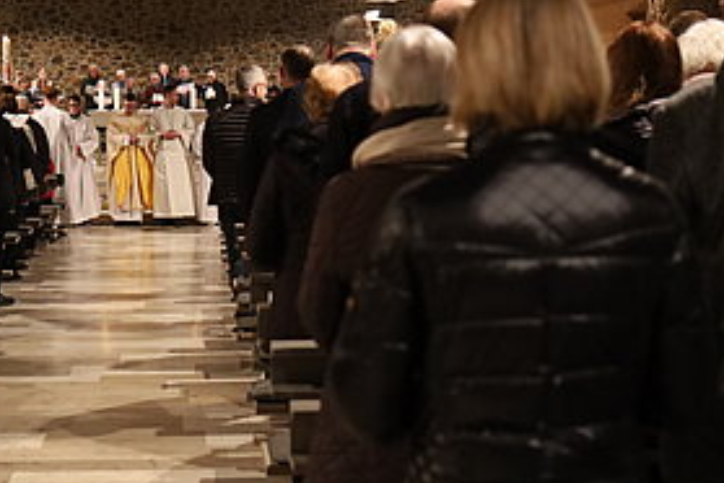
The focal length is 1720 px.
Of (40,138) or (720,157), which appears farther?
(40,138)

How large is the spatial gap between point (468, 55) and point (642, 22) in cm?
208

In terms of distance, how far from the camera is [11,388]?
318 inches

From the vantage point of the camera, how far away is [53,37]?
24.8m

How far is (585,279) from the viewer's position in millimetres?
2025

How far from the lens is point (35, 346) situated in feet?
31.1

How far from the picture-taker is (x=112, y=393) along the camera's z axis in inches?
313

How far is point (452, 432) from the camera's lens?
204 cm

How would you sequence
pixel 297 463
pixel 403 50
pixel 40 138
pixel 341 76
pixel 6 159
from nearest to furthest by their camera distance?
pixel 403 50, pixel 297 463, pixel 341 76, pixel 6 159, pixel 40 138

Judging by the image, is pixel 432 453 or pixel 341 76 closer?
pixel 432 453

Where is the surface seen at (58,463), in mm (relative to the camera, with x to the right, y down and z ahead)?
(-1139, 832, 6417)

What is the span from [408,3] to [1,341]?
15413 mm

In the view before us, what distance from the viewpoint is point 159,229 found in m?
18.5

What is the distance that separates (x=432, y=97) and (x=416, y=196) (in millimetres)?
1030

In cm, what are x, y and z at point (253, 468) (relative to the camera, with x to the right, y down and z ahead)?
(-40, 84, 632)

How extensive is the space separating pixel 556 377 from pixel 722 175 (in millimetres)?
1186

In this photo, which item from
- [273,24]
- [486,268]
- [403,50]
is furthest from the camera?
[273,24]

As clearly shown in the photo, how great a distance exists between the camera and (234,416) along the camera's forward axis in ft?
24.1

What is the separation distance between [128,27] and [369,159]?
73.9ft

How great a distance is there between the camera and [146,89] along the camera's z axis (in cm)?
2311

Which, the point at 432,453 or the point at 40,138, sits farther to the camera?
the point at 40,138

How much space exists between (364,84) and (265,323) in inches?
77.5

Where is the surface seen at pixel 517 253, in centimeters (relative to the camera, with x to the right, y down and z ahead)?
(18, 1, 201)
